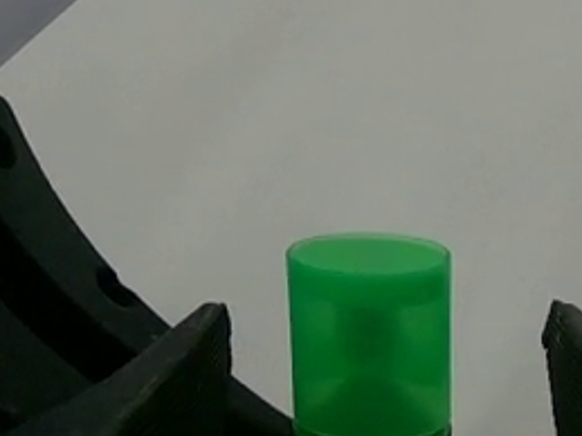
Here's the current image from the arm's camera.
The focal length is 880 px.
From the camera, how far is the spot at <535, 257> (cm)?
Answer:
42.6 centimeters
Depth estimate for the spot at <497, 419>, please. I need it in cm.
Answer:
38.1 centimeters
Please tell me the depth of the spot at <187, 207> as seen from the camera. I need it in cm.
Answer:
50.2 centimeters
